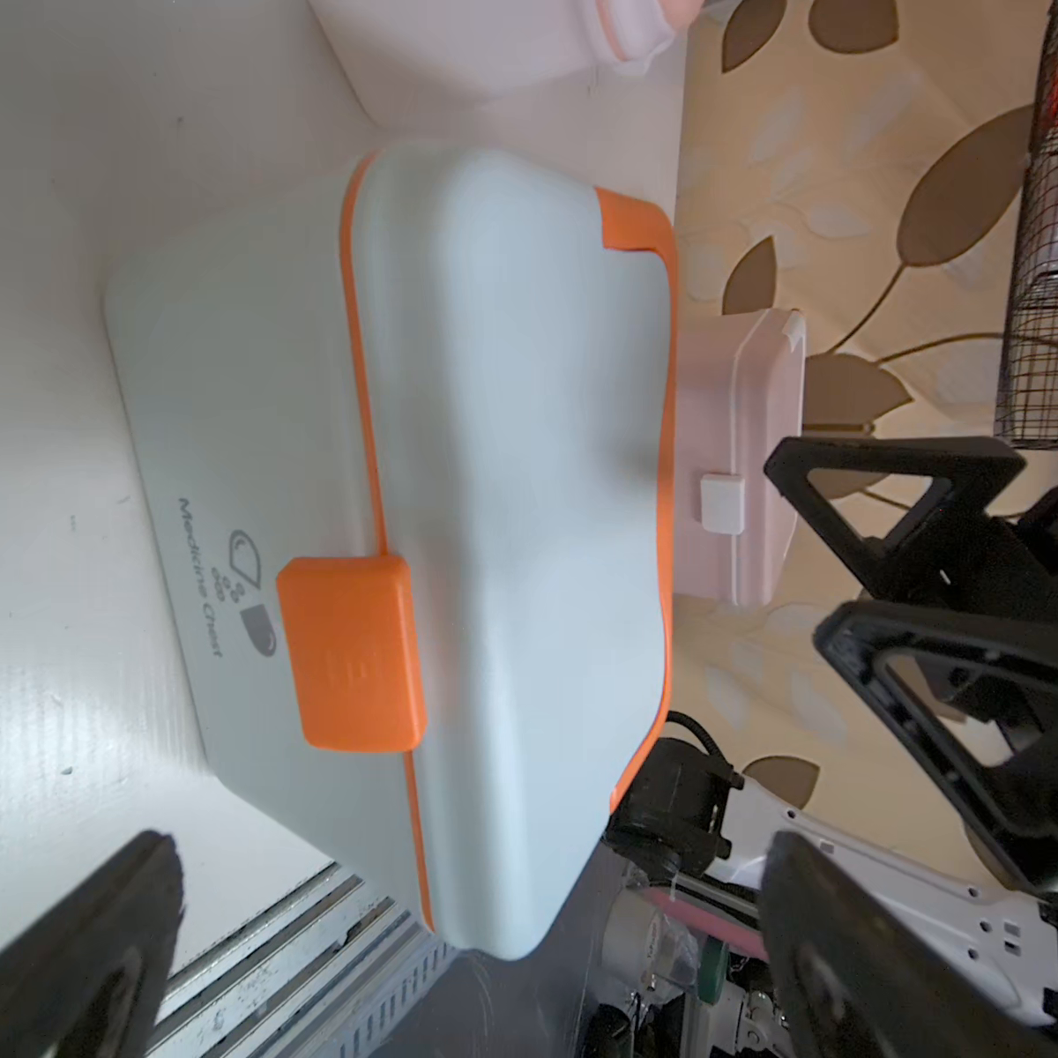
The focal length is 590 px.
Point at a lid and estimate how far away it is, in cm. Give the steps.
Pixel: (506, 288)
Edge pixels: (458, 943), (497, 152)
Size in pixels = √((497 − 458)² + (943 − 152)²) = 792 px
True size ≈ 18.9 cm
Distance from the camera = focal length × true size / size in pixels = 590 × 18.9 / 792 = 14.1 cm
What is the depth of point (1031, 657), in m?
0.140
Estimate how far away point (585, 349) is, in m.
0.165
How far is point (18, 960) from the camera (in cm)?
6.8
